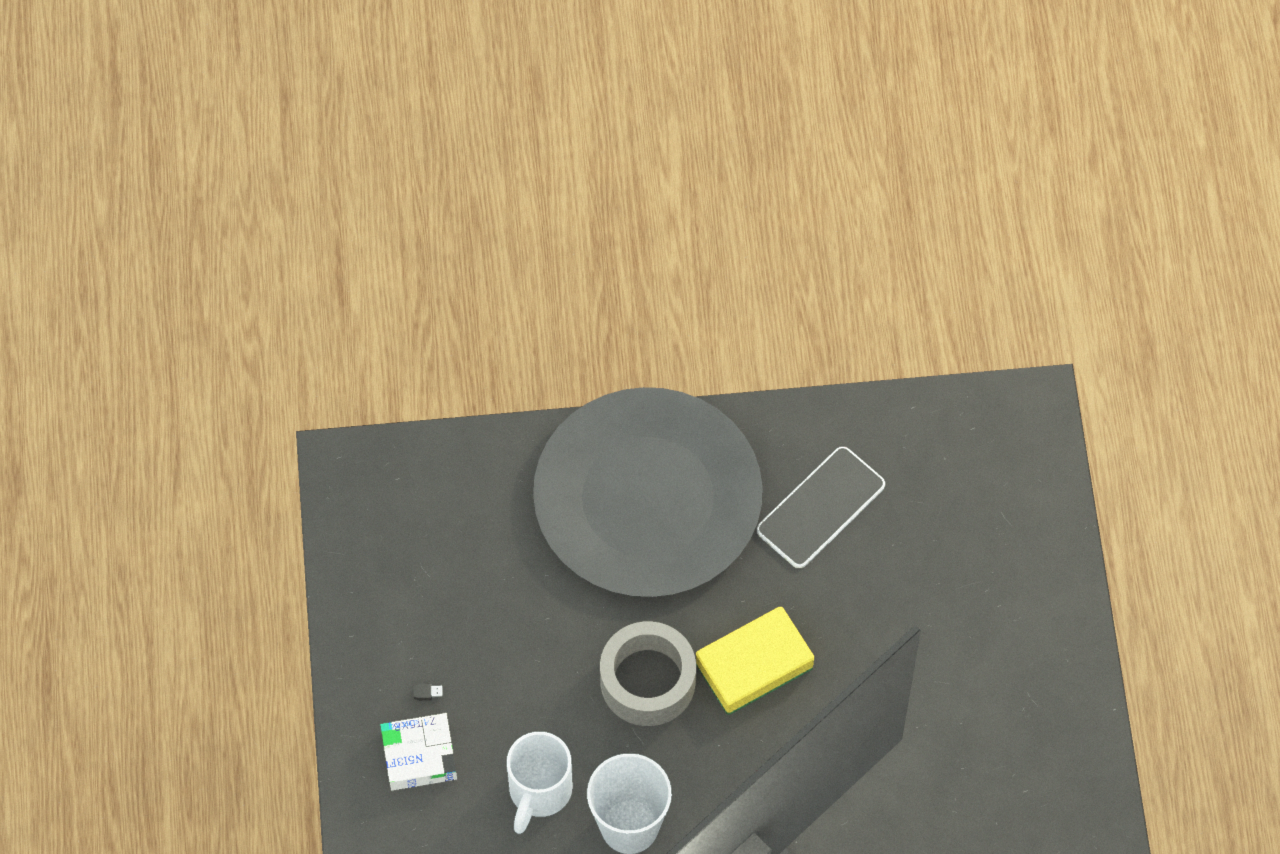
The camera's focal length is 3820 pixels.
[INFO] the plate at (647,491) depth from viewpoint: 4.38 m
[INFO] the sponge at (754,660) camera depth: 4.26 m
[INFO] viewer distance to pixel (709,538): 4.35 m
[INFO] the mug at (538,776) z distance from camera: 4.23 m
[INFO] the phone at (820,507) to the plate at (647,491) straight line: 0.20 m
[INFO] the phone at (820,507) depth: 4.36 m
